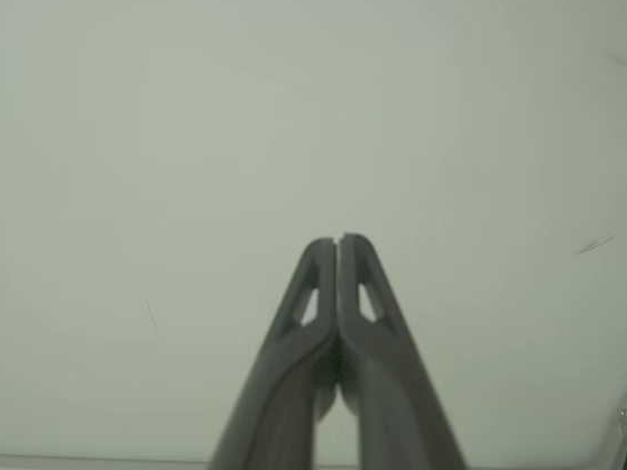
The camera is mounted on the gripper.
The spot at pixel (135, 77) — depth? 28.4 inches
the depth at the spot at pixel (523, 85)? 27.9 inches
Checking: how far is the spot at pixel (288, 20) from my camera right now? 26.8 inches
